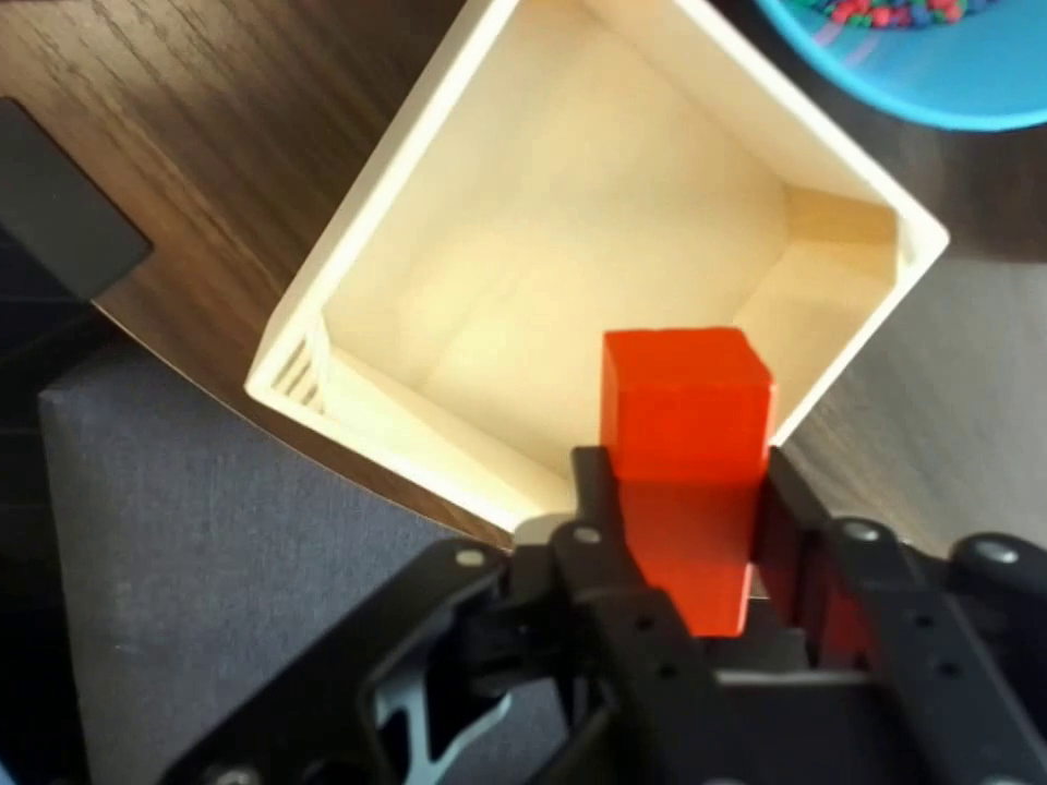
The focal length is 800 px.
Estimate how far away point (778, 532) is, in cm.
14.6
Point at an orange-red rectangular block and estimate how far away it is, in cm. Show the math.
Pixel: (690, 409)
Endpoints: (614, 479), (761, 484)
Size in pixels = √((761 - 614)² + (484 - 479)²) = 147 px
True size ≈ 2.8 cm
Distance from the camera = focal length · true size / size in pixels = 800 · 2.8 / 147 = 15.2 cm
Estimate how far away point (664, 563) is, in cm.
15.5
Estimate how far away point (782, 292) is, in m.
0.256
